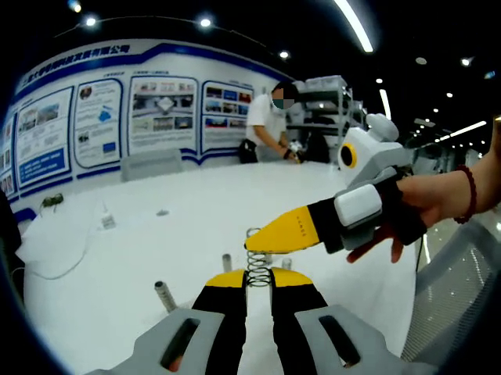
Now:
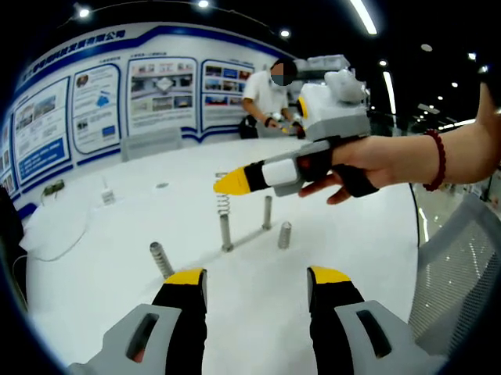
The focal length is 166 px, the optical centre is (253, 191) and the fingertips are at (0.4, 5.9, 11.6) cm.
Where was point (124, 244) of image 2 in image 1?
[126, 275]
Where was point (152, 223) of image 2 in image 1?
[153, 255]
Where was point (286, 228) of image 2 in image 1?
[286, 263]
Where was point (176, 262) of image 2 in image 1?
[179, 298]
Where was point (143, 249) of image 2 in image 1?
[145, 284]
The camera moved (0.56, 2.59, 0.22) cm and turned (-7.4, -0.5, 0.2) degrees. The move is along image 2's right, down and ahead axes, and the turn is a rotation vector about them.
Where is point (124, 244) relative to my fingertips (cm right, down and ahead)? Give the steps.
In image 1: (126, 275)
Lens distortion: too large to triangulate
Depth by eye ≈ 21.0 cm
Right of the camera ≈ -22.1 cm
Down from the camera ≈ 9.2 cm
Offset = (right, down, depth) - fingertips = (-22.1, 9.2, 21.0) - (0.4, 5.9, 11.6) = (-22.5, 3.3, 9.4) cm
Between the fingers? no
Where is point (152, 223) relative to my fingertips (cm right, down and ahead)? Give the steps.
In image 1: (153, 255)
Lens distortion: too large to triangulate
Depth by eye ≈ 27.3 cm
Right of the camera ≈ -19.6 cm
Down from the camera ≈ 6.3 cm
Offset = (right, down, depth) - fingertips = (-19.6, 6.3, 27.3) - (0.4, 5.9, 11.6) = (-20.0, 0.4, 15.7) cm
Between the fingers? no
